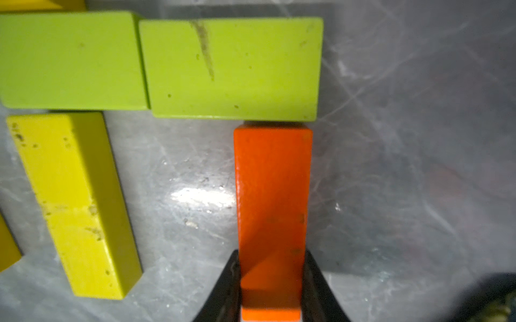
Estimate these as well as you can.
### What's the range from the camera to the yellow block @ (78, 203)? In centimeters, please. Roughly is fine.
8 cm

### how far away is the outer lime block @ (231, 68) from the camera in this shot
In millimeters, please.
61 mm

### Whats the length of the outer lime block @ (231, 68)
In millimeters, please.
60 mm

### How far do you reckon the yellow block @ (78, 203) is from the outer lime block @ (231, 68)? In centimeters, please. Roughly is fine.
9 cm

